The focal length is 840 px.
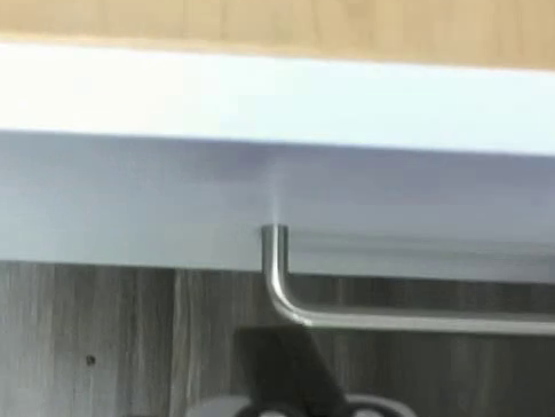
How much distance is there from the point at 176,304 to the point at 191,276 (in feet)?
0.12

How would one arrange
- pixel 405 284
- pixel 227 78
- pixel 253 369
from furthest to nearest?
pixel 405 284, pixel 227 78, pixel 253 369

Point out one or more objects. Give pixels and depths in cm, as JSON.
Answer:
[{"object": "slim metal handle", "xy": [442, 321], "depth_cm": 25.9}]

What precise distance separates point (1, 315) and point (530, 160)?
803mm

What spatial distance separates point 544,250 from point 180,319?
69.5cm

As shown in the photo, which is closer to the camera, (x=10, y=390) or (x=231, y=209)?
(x=231, y=209)

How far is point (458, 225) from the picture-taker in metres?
0.25

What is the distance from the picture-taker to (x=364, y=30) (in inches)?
11.91

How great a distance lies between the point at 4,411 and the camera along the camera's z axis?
877 millimetres

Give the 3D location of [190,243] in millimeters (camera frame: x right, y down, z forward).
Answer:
(-28, 11, 275)

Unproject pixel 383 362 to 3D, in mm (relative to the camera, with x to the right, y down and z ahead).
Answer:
(118, 176, 980)

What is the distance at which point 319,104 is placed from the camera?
18.2cm

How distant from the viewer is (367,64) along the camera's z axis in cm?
18.7

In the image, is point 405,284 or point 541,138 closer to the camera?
point 541,138

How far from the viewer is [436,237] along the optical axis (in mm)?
267

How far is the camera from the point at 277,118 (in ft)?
0.59

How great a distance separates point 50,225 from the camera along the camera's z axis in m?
0.25

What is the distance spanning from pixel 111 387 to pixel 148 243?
677mm
